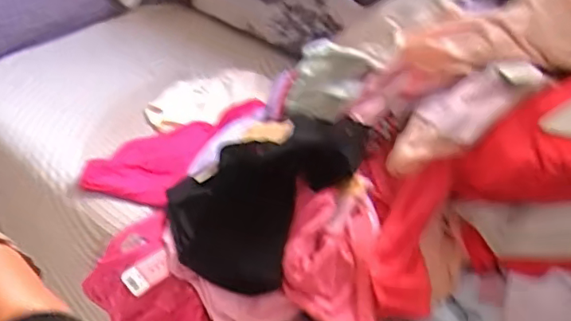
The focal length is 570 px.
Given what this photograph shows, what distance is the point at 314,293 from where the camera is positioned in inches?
21.68

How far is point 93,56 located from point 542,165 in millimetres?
813

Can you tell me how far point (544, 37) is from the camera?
664 millimetres

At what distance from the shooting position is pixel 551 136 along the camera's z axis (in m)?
0.543

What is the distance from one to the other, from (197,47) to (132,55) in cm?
12.2

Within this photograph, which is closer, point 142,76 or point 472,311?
point 472,311

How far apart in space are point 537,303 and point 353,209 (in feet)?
0.662

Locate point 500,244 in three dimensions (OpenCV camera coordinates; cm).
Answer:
(21.4, 8.3, 56.2)

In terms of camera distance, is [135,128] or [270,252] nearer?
[270,252]

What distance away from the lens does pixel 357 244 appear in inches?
22.93

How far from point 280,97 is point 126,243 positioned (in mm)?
303

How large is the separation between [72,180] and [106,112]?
204mm

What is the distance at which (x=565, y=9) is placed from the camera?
667 mm

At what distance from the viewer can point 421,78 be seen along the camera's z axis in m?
0.675

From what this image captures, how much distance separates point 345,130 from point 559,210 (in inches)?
11.59

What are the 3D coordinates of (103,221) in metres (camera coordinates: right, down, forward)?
(-0.233, 0.079, 0.723)

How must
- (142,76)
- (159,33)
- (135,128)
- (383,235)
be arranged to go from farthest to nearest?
(159,33) > (142,76) > (135,128) > (383,235)

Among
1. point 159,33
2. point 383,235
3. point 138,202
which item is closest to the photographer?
point 383,235

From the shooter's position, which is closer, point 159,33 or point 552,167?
point 552,167

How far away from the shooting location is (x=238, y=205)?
24.76 inches

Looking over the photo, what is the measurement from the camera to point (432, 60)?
0.685 metres

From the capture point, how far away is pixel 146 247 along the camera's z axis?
0.645 meters

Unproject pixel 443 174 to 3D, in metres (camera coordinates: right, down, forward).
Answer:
(0.163, 0.015, 0.584)
